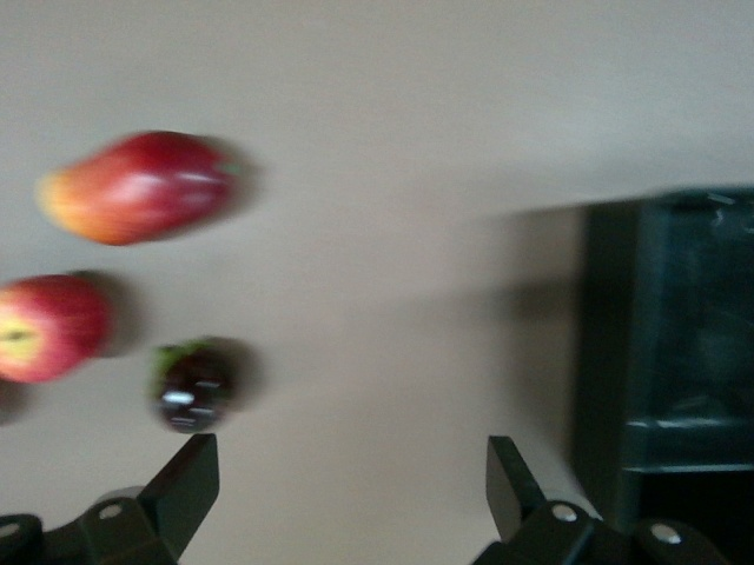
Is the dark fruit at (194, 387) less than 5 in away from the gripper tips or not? No.
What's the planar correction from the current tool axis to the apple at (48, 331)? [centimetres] Left by 20.2 cm, up by 2.3 cm.
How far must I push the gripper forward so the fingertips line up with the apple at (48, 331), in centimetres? Approximately 12.7 cm.
